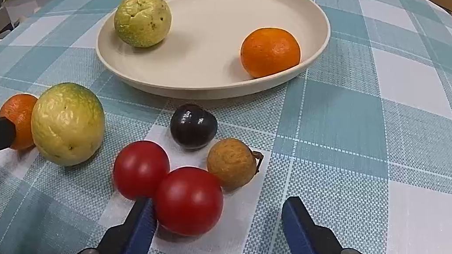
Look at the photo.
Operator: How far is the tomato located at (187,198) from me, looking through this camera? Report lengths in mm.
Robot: 107 millimeters
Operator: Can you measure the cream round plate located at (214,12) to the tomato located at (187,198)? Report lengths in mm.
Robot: 210 millimeters
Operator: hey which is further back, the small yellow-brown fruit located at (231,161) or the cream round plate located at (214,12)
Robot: the cream round plate
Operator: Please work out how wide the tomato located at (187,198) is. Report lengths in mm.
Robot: 29 millimeters
